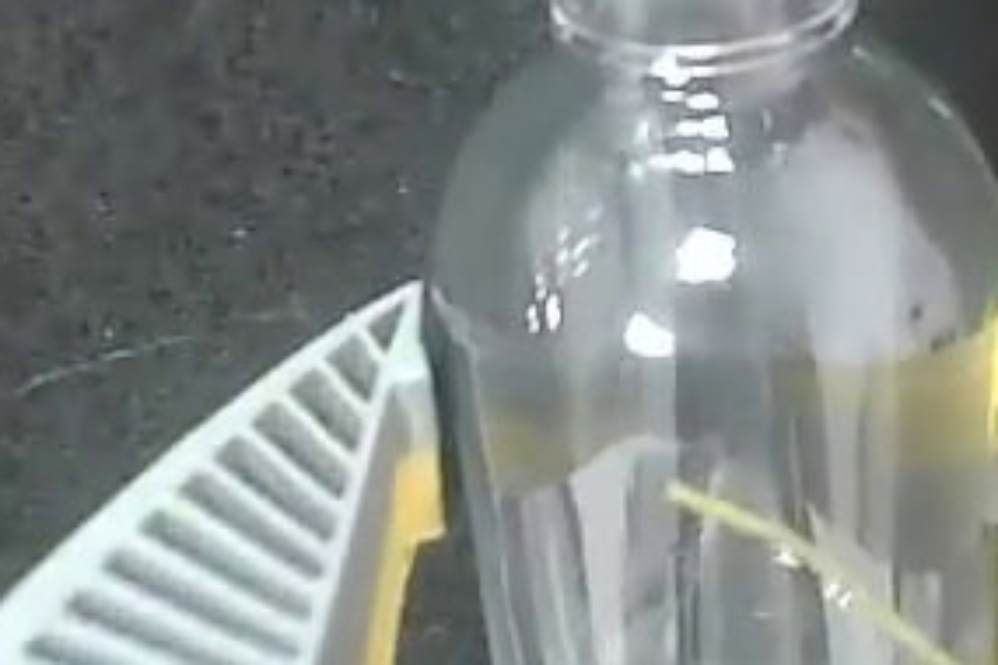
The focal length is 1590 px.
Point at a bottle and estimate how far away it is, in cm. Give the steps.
Pixel: (723, 260)
Edge pixels: (439, 386), (992, 386)
Size in the image = 992 − 439 = 553 px
Real size ≈ 4.1 cm
Distance from the camera = focal length × real size / size in the image = 1590 × 4.1 / 553 = 11.8 cm
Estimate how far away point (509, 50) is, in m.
0.146
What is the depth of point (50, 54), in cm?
14.6
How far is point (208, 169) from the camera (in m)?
0.149
